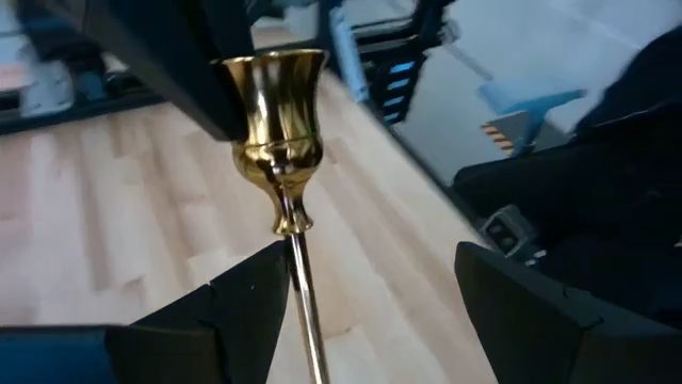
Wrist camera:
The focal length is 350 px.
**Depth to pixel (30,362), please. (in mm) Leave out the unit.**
36

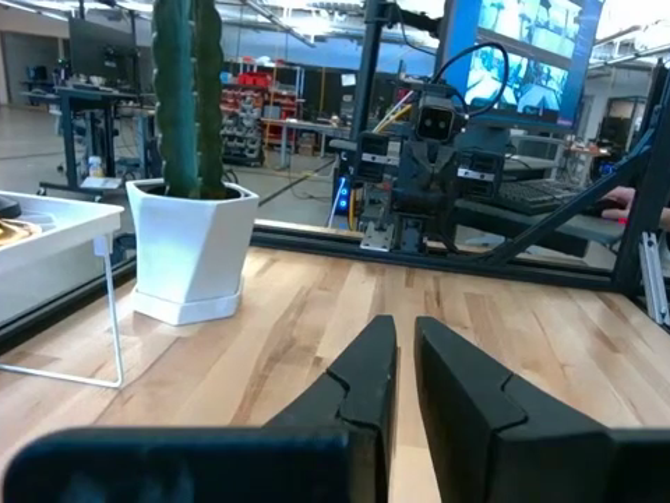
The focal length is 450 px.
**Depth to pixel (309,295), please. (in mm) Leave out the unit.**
477

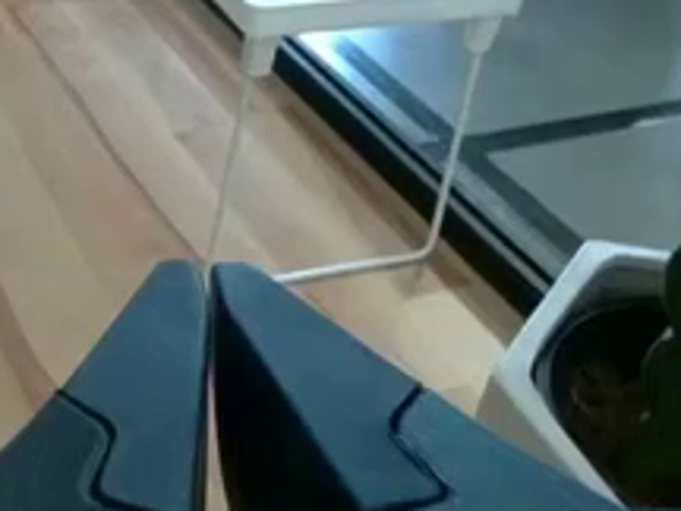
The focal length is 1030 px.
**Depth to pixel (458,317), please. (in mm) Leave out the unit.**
510

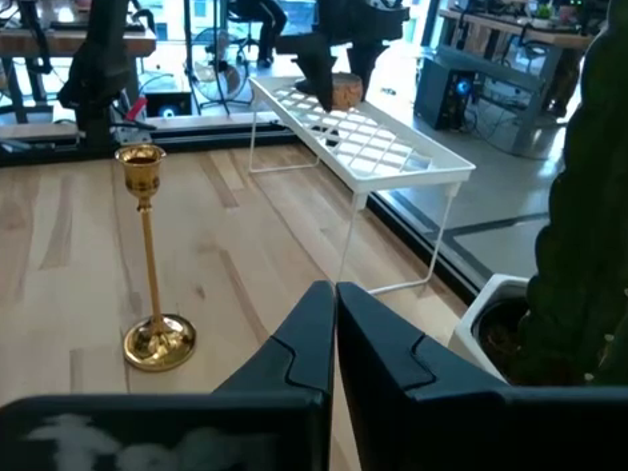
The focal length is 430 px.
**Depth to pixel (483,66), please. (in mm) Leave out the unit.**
3311

